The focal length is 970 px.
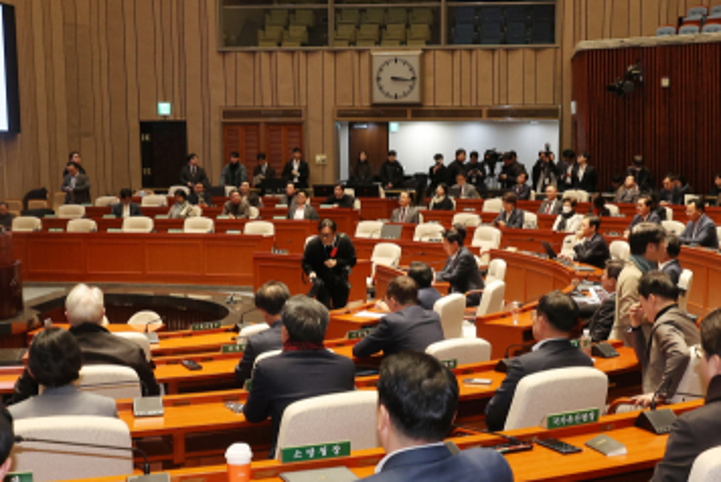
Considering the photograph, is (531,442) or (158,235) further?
(158,235)

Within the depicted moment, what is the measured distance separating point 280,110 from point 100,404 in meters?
15.2

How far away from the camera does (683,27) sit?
50.7 ft

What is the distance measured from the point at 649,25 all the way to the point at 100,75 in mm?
9935

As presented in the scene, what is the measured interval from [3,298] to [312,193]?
7.50 meters

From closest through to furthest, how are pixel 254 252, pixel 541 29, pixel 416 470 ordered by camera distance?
pixel 416 470 → pixel 254 252 → pixel 541 29

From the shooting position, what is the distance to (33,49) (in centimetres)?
1613

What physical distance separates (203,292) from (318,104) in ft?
22.1

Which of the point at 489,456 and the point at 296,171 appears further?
the point at 296,171

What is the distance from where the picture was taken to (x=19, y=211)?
14679 millimetres

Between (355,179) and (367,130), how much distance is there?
210 cm

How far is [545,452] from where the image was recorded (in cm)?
304

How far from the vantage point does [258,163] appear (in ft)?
58.3

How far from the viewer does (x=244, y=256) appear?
12.6m

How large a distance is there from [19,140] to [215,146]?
12.8 feet

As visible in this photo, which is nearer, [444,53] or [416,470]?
[416,470]

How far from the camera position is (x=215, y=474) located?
2.88 meters

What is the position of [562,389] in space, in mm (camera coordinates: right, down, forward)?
(747, 551, 3518)

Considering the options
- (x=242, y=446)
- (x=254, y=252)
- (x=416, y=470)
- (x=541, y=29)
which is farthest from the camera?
(x=541, y=29)

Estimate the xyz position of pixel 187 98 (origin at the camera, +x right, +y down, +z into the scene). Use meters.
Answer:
(-3.21, -2.64, 18.46)

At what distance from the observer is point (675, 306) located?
4.36m

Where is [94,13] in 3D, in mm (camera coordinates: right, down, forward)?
(-4747, -4051, 17924)

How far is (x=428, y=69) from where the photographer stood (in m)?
17.9
